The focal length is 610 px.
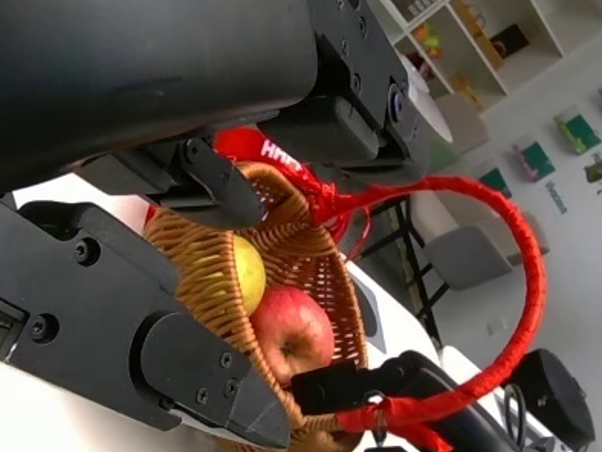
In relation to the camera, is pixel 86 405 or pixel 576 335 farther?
pixel 576 335

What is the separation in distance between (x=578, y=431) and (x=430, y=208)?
125.1cm

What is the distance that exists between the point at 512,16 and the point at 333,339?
406.8 centimetres

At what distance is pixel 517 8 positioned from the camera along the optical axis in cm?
391.7

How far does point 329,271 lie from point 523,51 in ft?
13.169

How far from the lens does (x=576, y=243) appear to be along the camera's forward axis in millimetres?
3012

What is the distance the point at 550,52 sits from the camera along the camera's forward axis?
383.1 centimetres

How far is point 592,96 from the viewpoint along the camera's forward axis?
3.435m

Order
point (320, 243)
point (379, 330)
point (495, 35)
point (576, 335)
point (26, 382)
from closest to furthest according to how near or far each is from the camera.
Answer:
point (26, 382) → point (320, 243) → point (379, 330) → point (576, 335) → point (495, 35)

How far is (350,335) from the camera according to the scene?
0.423m

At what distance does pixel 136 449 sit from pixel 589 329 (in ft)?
9.296

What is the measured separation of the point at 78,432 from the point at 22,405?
0.031 metres

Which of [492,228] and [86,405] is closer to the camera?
[86,405]

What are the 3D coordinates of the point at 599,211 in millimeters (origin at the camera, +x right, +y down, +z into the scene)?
(1506, -72, 3020)

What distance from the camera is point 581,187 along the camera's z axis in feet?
10.413

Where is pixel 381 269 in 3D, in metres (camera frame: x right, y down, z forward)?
(0.431, 0.237, 3.251)

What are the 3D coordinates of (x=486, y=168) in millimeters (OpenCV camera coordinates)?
(1134, -348, 3697)

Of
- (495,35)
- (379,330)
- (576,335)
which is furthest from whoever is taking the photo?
(495,35)

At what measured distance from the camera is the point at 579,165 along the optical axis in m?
3.252

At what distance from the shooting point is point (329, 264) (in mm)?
438

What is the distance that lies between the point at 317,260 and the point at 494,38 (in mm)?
4025

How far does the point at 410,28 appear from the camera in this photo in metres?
3.718

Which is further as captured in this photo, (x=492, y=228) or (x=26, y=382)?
(x=492, y=228)
